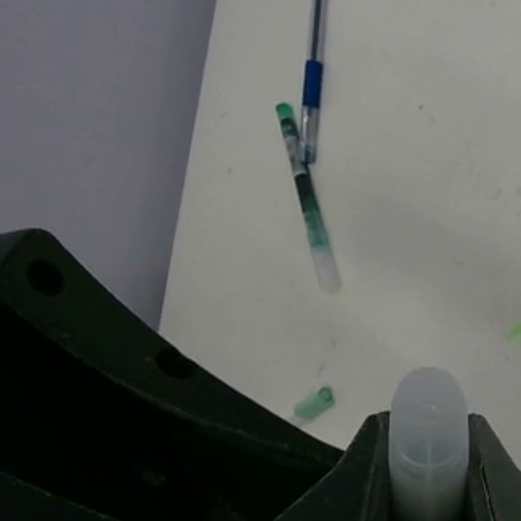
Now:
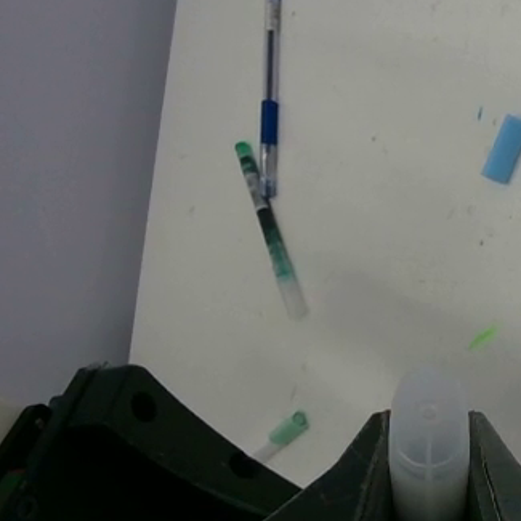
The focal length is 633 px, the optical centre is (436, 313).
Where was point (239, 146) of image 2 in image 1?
[280, 108]
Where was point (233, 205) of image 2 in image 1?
[271, 169]
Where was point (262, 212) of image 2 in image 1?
[299, 178]
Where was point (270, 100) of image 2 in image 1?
[314, 60]
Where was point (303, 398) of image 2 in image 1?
[331, 374]
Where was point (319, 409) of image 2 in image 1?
[346, 386]
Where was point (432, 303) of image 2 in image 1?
[470, 287]
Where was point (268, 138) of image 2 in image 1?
[310, 101]
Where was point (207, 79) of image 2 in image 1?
[252, 35]
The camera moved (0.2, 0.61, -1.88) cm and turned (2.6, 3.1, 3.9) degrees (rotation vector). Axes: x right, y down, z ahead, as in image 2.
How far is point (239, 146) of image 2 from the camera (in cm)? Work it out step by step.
Same point in image 1: (280, 108)
Lens distortion: small
Corrected for the turn = (280, 108) rotated by (-2.6, -3.1, -3.9) degrees = (233, 149)
Parallax in x = 233 − 239 = -6 px, too small to triangulate
Estimated depth ≈ 44.7 cm
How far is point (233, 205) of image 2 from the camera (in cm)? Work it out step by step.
Same point in image 1: (271, 169)
Lens distortion: small
Corrected for the turn = (271, 169) rotated by (-2.6, -3.1, -3.9) degrees = (227, 210)
Parallax in x = 227 − 233 = -6 px, too small to triangulate
Estimated depth ≈ 46.5 cm
